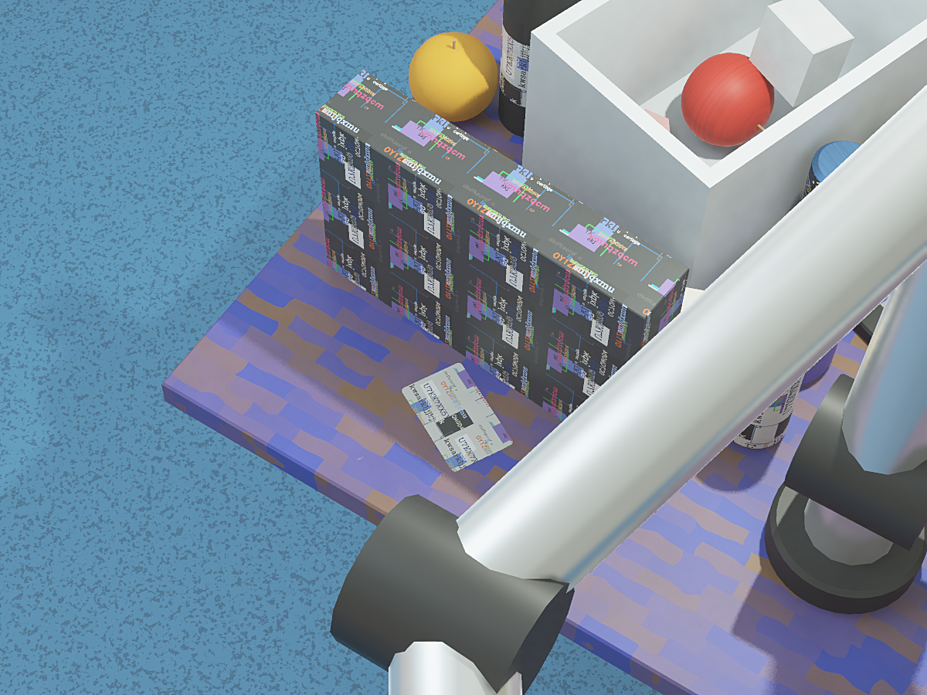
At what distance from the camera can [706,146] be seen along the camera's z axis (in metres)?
1.562

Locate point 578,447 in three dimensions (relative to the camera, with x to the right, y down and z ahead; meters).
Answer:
(0.059, 0.051, 0.924)

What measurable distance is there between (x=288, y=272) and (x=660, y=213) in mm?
312

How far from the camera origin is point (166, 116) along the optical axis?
107.76 inches

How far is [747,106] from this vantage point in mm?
1503

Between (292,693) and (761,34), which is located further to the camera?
(292,693)

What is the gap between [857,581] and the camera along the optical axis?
1.300 metres

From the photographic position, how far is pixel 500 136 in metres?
1.569

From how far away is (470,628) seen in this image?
901 millimetres

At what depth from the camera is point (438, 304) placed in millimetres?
1410

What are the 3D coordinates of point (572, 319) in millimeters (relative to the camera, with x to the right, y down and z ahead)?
(78, -20, 1293)

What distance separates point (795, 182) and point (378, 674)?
3.425 feet

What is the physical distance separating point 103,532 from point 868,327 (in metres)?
1.229

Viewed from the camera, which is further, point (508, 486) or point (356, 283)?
point (356, 283)

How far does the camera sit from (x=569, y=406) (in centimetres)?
138.6

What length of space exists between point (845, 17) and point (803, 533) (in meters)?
0.489

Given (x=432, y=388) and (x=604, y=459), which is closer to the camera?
(x=604, y=459)

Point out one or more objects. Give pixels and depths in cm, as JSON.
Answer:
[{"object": "card", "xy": [456, 417], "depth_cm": 141.0}, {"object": "block", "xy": [800, 49], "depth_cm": 145.3}]
